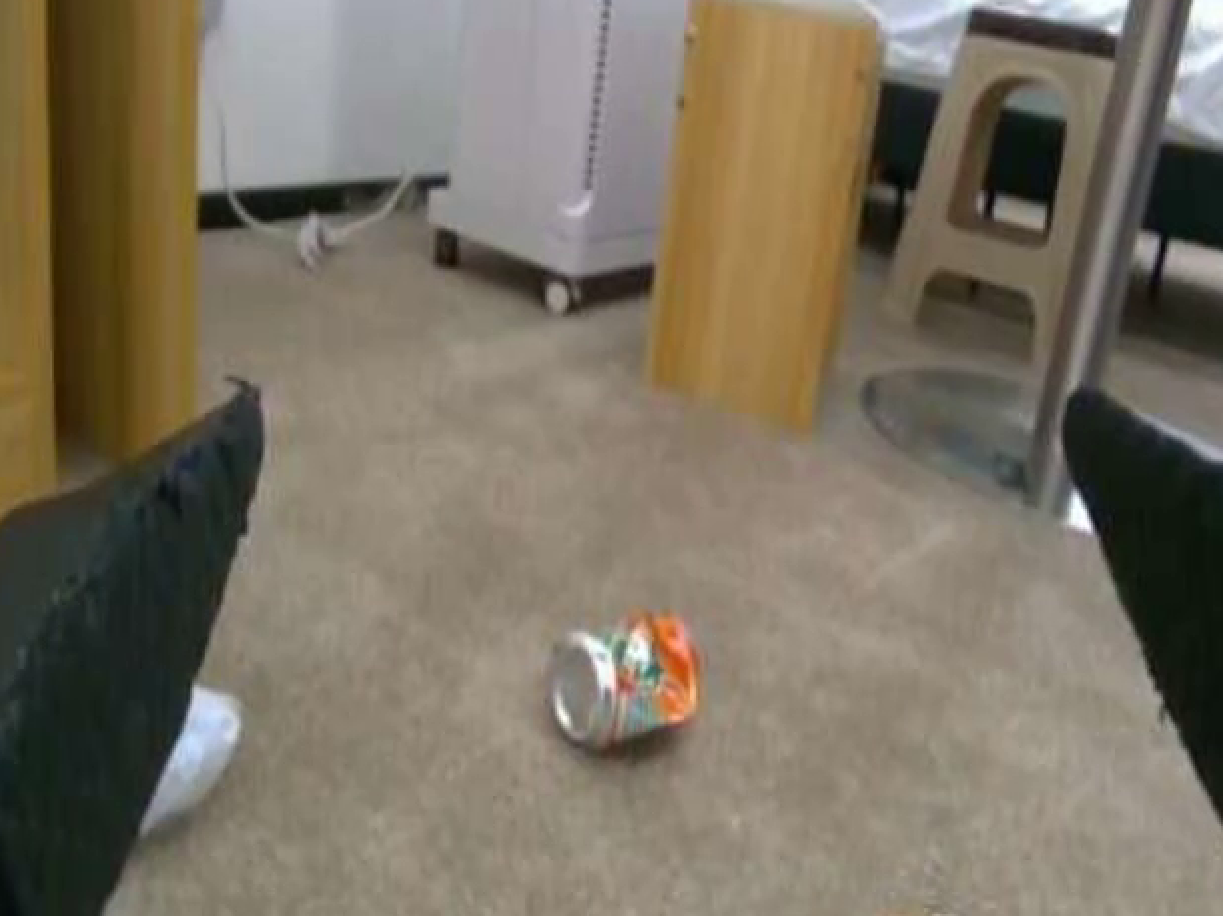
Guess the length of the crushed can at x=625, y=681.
4.0 inches or so.
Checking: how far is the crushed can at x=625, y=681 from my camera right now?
I'd estimate 24.3 inches.
